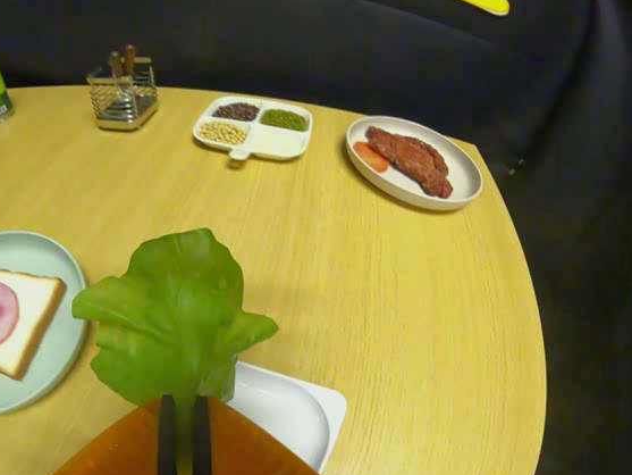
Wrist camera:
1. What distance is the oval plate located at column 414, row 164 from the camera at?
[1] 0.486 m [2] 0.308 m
1
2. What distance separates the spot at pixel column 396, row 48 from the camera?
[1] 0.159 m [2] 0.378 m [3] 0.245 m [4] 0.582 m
4
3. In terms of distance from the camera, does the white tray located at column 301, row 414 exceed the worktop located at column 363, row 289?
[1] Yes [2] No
2
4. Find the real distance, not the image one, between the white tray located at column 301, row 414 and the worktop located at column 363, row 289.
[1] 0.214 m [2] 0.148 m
2
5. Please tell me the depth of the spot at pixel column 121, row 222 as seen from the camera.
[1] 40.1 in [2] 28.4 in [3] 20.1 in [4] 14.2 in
4
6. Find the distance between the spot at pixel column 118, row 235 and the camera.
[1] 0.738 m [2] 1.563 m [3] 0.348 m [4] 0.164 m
3
